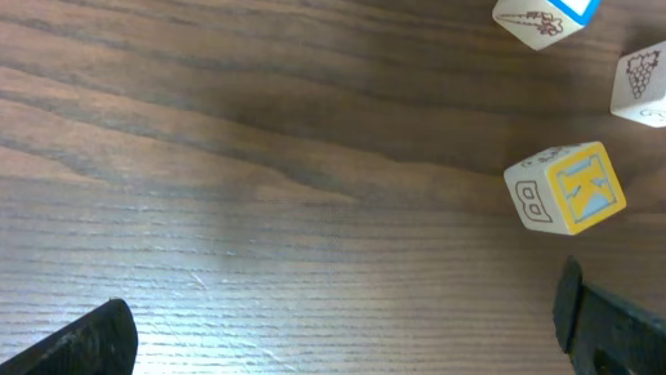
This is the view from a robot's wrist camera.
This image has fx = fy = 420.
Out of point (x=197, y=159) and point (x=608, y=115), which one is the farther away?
point (x=608, y=115)
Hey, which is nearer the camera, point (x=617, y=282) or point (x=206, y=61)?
point (x=206, y=61)
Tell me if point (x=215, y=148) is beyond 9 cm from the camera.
yes
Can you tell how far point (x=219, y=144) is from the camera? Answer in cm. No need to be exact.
17
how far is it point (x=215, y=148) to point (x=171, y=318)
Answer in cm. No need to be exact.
7
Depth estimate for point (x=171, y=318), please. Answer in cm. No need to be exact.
17
